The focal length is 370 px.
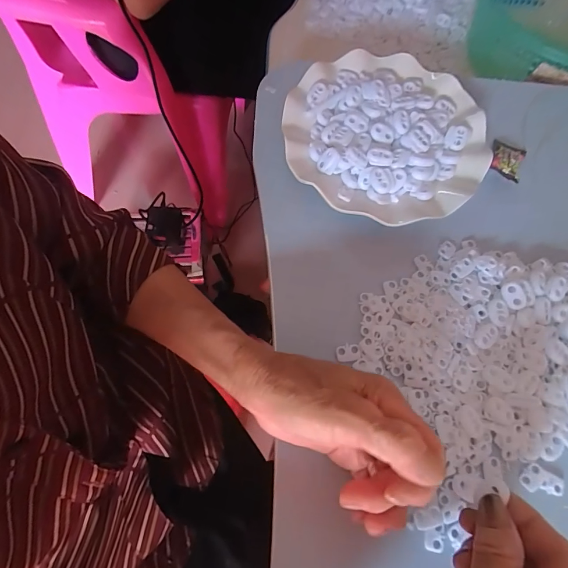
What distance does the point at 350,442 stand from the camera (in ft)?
0.632

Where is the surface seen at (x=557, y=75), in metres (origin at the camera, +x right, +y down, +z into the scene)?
(0.300, -0.228, 0.405)

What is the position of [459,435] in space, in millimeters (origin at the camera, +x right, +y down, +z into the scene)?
(120, 104, 254)

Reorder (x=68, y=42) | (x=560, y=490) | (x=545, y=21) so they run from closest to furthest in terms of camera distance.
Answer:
(x=560, y=490) < (x=545, y=21) < (x=68, y=42)

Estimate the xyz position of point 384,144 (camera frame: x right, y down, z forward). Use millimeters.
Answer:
(86, -119, 317)

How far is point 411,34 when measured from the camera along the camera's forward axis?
0.481m

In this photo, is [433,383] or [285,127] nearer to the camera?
[433,383]

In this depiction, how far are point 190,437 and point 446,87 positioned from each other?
1.395 feet

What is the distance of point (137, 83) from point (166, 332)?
62.9 centimetres

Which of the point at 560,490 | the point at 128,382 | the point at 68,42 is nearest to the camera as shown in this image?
the point at 560,490

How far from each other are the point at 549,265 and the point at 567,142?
140 millimetres

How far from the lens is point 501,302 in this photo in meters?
0.286

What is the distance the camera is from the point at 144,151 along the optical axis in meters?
1.437

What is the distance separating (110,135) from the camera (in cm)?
145.4

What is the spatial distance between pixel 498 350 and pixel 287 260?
0.175m

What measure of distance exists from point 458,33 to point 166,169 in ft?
3.895

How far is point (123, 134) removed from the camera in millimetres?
1433

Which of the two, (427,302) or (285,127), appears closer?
(427,302)

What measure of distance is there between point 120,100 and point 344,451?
0.809 meters

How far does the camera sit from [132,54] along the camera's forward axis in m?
0.626

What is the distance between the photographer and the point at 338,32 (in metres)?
0.492

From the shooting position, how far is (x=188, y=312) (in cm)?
25.4

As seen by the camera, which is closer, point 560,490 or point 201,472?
point 560,490
